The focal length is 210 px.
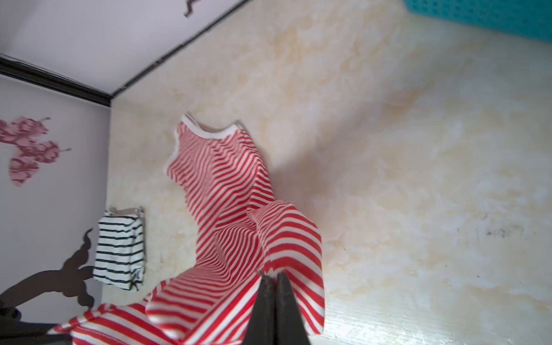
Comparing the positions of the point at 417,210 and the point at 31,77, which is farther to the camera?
the point at 31,77

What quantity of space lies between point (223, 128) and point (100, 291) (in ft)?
2.130

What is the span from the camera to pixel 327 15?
308mm

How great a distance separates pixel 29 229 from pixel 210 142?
1.831 feet

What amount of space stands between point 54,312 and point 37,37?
0.652 metres

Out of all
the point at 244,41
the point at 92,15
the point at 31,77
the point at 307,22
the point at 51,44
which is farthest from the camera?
the point at 31,77

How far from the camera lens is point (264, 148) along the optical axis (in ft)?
1.136

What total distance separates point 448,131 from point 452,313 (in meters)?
0.176

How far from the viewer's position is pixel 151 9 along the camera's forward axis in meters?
0.444

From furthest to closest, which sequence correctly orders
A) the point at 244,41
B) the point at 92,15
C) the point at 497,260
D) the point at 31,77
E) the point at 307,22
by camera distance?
the point at 31,77 > the point at 92,15 > the point at 244,41 > the point at 307,22 > the point at 497,260

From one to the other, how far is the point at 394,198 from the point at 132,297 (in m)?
0.609

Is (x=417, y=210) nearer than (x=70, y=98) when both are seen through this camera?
Yes

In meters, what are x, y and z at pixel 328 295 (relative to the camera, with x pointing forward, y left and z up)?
(0.274, -0.068, -0.151)

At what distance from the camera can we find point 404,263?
23.5 cm

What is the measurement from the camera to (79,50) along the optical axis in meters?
0.525

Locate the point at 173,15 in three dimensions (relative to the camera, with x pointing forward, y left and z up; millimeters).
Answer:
(459, 231, 332)

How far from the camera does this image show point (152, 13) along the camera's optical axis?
1.482 feet

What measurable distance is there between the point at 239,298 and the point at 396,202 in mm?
203

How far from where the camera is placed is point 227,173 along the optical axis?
369 mm

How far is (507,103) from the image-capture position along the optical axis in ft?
0.662

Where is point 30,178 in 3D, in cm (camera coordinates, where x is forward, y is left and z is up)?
(54.6, 64.9, -1.5)

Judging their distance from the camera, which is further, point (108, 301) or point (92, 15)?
point (108, 301)

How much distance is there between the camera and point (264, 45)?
0.365m
